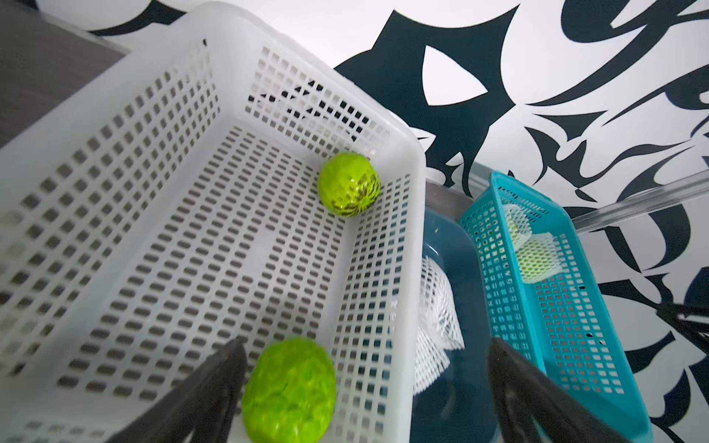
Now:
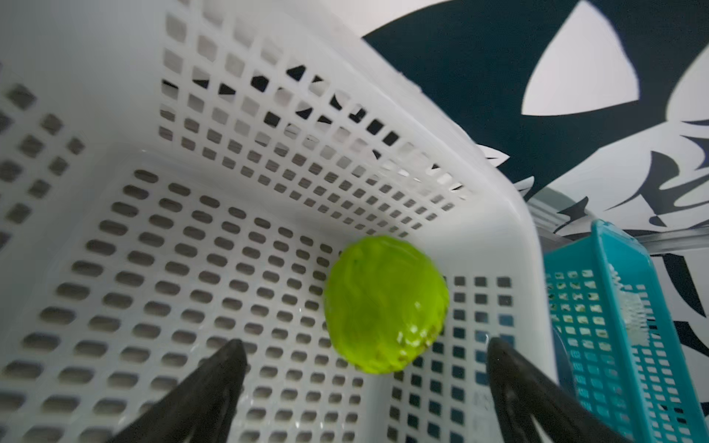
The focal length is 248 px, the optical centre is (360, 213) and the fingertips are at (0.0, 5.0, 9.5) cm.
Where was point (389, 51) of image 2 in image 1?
[349, 74]
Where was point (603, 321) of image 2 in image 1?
[502, 242]
